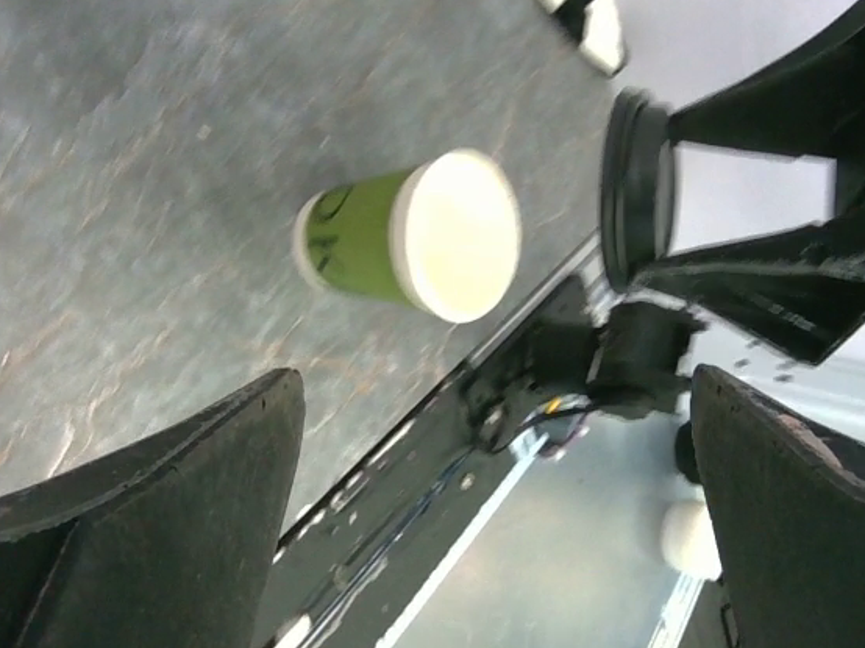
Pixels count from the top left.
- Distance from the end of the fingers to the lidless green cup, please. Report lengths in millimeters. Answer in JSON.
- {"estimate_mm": 186}
